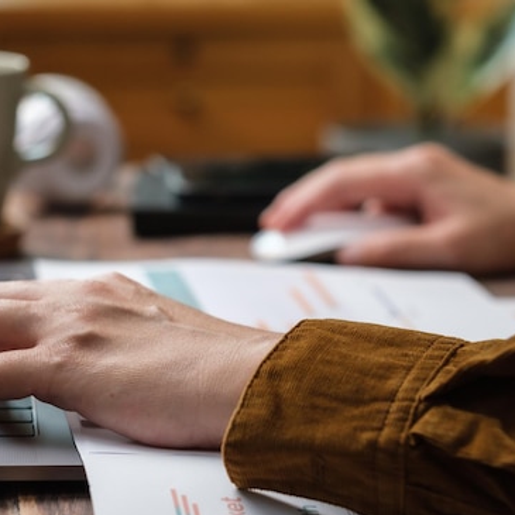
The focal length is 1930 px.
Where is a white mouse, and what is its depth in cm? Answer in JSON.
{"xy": [320, 234], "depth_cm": 111.7}
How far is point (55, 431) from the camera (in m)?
0.799
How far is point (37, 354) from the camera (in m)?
0.797
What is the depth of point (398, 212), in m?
1.158
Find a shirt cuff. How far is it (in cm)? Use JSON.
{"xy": [333, 414], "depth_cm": 75.1}
